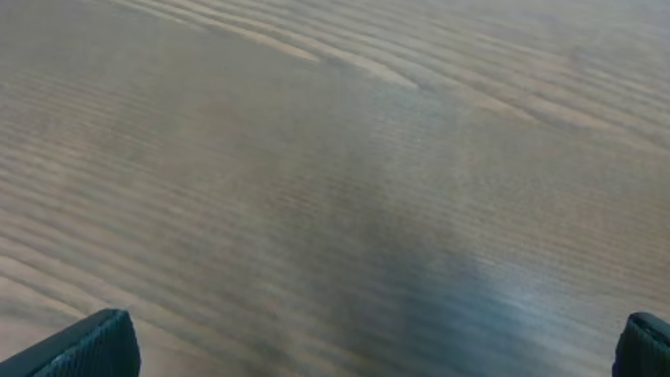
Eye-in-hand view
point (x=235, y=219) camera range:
0.25 m
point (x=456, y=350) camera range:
0.22 m
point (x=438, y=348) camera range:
0.22 m
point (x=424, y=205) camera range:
0.26 m
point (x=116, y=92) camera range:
0.29 m
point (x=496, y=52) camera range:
0.33 m
